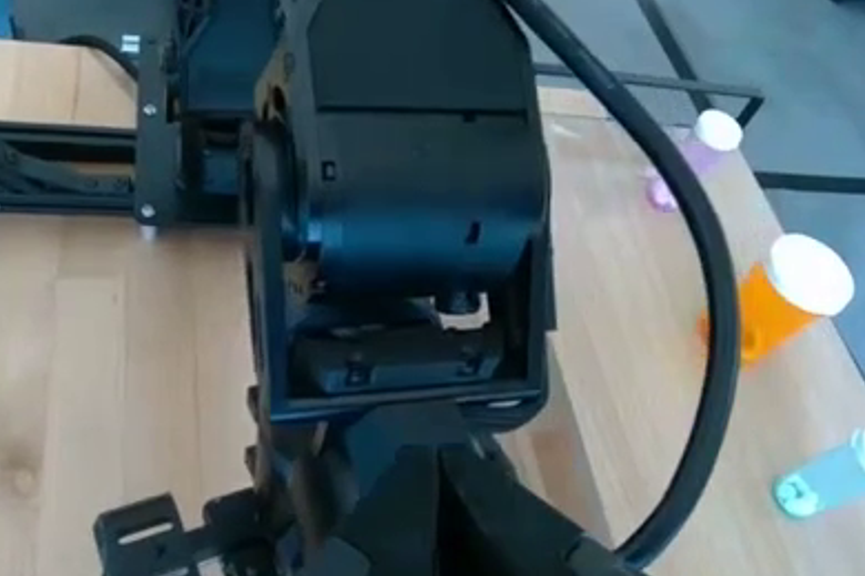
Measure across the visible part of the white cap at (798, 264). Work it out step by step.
True size: about 4.6 cm
Opposite edges: (775, 242), (841, 307)
Size in pixels = sqrt((841 - 775)^2 + (307 - 242)^2) = 93 px
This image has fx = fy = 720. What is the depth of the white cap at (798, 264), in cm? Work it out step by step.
Depth = focal length * true size / size in pixels = 720 * 4.6 / 93 = 35.6 cm
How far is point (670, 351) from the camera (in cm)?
40.3
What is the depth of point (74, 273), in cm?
51.9
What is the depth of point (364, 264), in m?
0.18
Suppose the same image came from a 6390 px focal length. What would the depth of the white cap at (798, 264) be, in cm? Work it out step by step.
Depth = focal length * true size / size in pixels = 6390 * 4.6 / 93 = 316.1 cm
